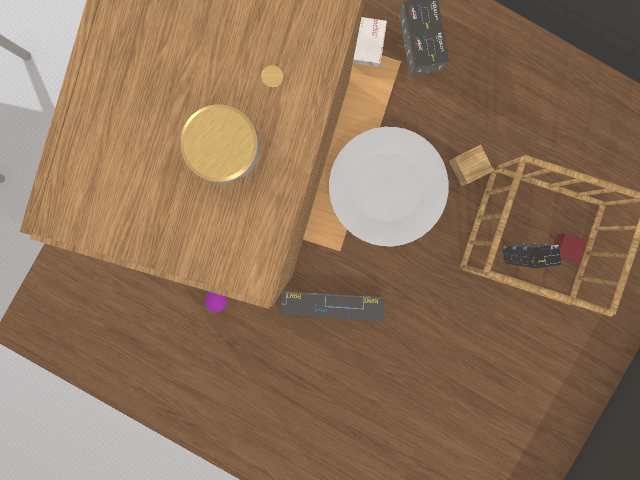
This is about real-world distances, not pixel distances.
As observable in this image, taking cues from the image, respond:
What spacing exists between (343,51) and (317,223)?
1.938ft

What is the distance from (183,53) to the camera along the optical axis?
0.774m

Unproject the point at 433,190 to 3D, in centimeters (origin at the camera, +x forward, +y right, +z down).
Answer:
(132.3, 22.2, -9.7)

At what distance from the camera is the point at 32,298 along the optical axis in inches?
52.68

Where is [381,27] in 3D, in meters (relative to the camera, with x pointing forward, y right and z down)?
(1.303, 0.118, -0.409)

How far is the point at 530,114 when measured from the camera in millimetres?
1335

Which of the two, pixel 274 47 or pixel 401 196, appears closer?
pixel 274 47

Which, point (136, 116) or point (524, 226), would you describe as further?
point (524, 226)

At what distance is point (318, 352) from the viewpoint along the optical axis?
1339mm

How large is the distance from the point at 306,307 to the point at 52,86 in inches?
48.85

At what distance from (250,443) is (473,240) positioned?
0.595 meters

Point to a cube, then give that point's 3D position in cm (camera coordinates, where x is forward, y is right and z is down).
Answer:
(471,165), at (128.0, 28.7, -14.1)

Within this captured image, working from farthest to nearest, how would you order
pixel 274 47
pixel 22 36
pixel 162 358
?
1. pixel 22 36
2. pixel 162 358
3. pixel 274 47

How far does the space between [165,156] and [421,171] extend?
67.0 cm

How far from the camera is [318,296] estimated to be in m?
1.299

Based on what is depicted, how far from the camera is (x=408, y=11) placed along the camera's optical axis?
1.258 m

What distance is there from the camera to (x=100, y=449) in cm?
206.2

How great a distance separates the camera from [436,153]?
1317 mm
